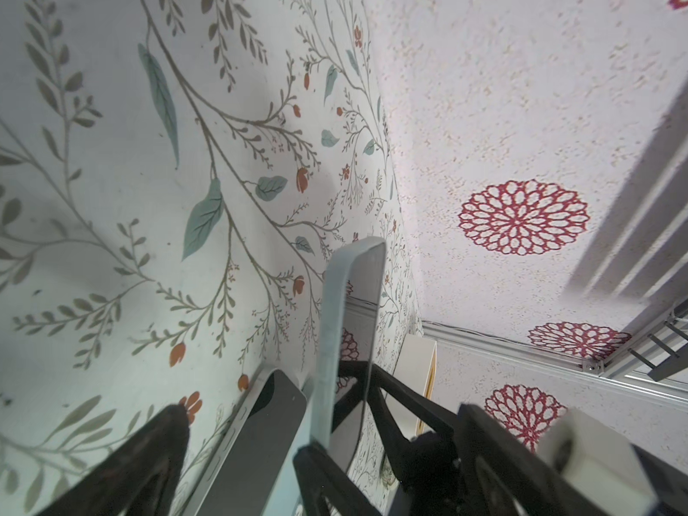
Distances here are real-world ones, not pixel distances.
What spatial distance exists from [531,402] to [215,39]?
36.52 inches

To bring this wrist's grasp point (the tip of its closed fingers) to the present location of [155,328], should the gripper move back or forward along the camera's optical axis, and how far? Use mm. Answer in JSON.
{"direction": "forward", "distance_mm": 28}

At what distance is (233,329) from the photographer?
16.5 cm

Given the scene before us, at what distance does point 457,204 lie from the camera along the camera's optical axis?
0.496 meters

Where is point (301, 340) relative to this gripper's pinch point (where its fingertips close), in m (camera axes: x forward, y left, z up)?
(0.141, 0.028, -0.013)

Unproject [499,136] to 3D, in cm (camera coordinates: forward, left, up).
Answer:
(38.3, -19.6, 14.5)

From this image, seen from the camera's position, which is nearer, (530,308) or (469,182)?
(469,182)

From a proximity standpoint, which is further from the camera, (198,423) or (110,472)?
(198,423)

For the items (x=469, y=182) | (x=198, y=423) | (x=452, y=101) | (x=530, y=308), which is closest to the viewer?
(x=198, y=423)

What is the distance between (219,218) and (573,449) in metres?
0.181

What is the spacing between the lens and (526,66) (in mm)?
314

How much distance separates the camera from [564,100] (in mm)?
329

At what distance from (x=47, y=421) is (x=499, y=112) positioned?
0.445 m

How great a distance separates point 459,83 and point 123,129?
355 mm

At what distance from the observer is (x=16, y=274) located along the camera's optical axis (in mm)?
80

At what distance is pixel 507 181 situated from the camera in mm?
431

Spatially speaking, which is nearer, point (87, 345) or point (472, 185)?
point (87, 345)

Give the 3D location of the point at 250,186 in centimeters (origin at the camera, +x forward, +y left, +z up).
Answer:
(16.3, 5.5, 3.9)

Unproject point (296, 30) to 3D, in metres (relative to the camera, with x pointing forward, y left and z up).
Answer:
(0.182, 0.031, 0.137)

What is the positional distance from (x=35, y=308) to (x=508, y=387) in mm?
930

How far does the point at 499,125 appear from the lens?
371 millimetres

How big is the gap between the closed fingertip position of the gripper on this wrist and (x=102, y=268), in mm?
94

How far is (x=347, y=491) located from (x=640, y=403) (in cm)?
90.1

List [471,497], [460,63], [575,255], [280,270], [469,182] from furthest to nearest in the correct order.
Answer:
[575,255] → [469,182] → [460,63] → [280,270] → [471,497]

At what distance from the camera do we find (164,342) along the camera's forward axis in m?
0.127

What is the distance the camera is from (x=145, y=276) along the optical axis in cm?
11.5

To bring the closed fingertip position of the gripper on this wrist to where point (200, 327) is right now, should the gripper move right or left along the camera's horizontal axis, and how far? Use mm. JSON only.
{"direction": "left", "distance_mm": 66}
